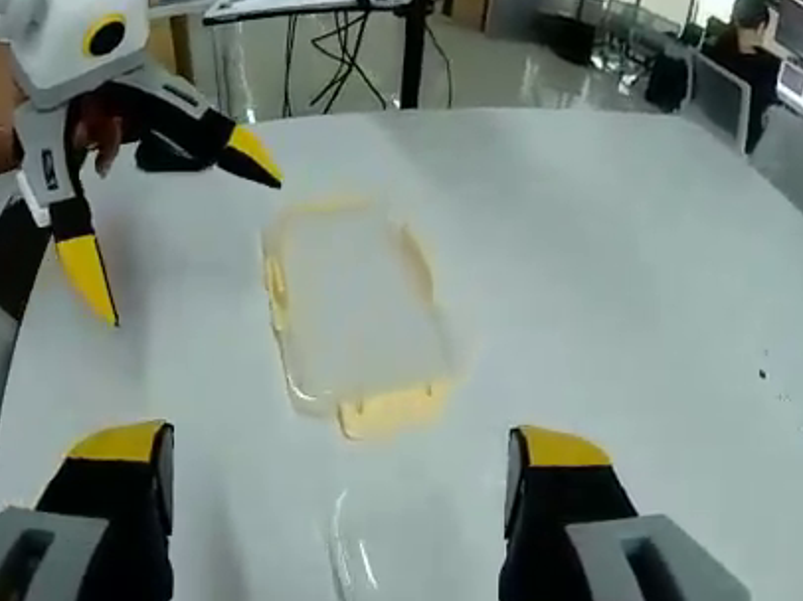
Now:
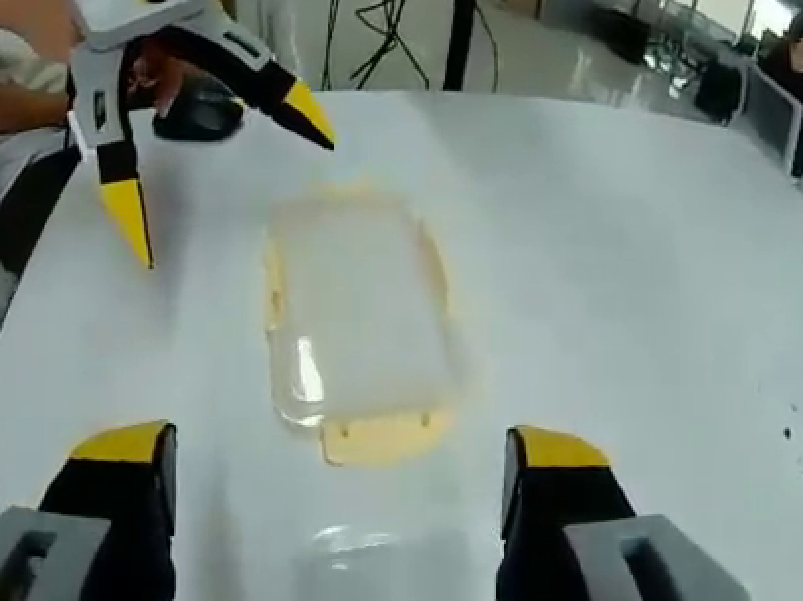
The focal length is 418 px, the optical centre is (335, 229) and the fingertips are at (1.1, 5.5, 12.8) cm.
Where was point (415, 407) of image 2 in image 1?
[417, 383]
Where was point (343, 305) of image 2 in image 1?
[339, 303]
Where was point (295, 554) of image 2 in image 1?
[318, 526]
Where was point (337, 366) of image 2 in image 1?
[339, 357]
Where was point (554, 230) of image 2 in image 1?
[522, 224]
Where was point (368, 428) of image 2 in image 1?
[380, 403]
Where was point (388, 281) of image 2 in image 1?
[377, 279]
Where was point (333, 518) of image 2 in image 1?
[350, 487]
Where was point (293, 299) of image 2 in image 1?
[293, 301]
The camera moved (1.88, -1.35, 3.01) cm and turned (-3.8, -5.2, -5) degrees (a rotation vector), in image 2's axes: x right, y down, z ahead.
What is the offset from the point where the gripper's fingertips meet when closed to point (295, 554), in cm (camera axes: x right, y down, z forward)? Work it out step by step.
Same point in image 1: (318, 526)
Lens distortion: too large to triangulate
Estimated depth ≈ 14.7 cm
Right of the camera ≈ -1.8 cm
Down from the camera ≈ 14.8 cm
From the fingertips = (right, down, depth) - fingertips = (-1.8, 14.8, 14.7) - (1.1, 5.5, 12.8) = (-2.9, 9.3, 1.9) cm
Between the fingers? no
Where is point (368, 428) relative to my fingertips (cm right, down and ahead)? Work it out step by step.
Same point in image 1: (380, 403)
Lens distortion: significant, but it mostly cancels in the depth
Without the rotation = (380, 403) rotated by (3.8, 5.2, 5) degrees = (403, 378)
Shift in y = 378 - 428 = -50 px
Pixels from centre = 378 - 229 = 149 px
Depth = (focal length · move down - pixels from centre · move ahead) / shift = (418 · (-1.35) - 149 · 3.01) / (-50) = (-564.3 - 448.49) / (-50) = -1012.79 / (-50) = 20.3 cm
Right of the camera ≈ 1.8 cm
Down from the camera ≈ 10.6 cm
From the fingertips = (right, down, depth) - fingertips = (1.8, 10.6, 20.3) - (1.1, 5.5, 12.8) = (0.7, 5.1, 7.5) cm
Between the fingers? no
